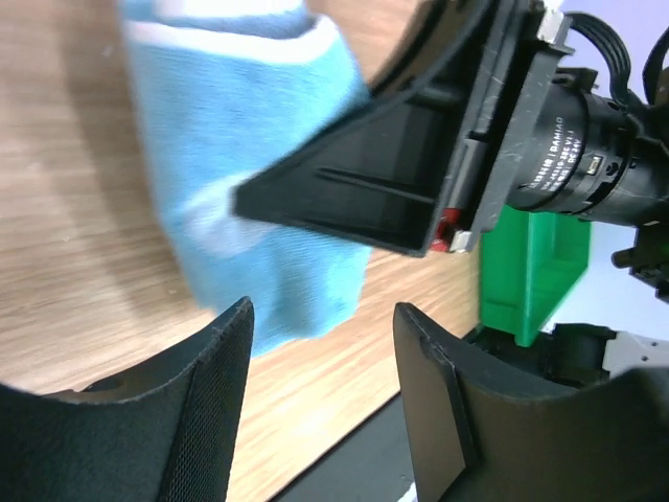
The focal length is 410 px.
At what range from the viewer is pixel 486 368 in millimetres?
81

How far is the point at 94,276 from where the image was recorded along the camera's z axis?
0.573 feet

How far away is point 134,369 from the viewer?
83 mm

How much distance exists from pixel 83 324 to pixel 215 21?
0.435ft

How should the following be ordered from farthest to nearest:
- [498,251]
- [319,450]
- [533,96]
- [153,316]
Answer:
[498,251] > [319,450] > [153,316] > [533,96]

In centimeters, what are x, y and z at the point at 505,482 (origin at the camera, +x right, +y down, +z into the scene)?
(2.6, 3.5, 6.3)

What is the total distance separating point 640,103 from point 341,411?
269 millimetres

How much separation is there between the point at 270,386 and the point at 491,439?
0.710ft

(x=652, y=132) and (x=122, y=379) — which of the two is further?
(x=652, y=132)

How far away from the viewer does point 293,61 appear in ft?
0.435

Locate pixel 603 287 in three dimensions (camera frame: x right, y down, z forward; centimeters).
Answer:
(49.1, 6.2, 74.5)

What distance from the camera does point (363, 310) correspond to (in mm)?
327

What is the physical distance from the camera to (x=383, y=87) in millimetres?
164

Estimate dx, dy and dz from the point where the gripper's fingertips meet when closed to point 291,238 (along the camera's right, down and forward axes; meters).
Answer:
(-0.015, -0.024, 0.019)

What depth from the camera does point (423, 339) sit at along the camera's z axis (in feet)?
0.330

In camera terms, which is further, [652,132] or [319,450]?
[319,450]

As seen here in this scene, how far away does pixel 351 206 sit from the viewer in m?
0.163

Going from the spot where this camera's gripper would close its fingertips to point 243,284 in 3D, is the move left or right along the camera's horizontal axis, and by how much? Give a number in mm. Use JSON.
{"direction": "left", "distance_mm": 36}

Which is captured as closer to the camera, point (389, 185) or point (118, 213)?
point (389, 185)

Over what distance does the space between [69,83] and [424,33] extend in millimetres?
143

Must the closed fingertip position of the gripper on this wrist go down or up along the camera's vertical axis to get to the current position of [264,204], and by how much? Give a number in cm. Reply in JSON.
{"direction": "up", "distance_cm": 3.7}

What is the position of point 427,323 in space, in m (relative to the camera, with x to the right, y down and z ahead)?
(0.025, 0.019, 0.112)

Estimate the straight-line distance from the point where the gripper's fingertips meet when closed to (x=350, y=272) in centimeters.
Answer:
3.7

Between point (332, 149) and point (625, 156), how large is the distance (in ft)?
0.408

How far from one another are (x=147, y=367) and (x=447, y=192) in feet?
0.387

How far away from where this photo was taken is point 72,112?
0.532 feet

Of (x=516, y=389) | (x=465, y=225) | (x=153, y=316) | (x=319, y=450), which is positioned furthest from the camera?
(x=319, y=450)
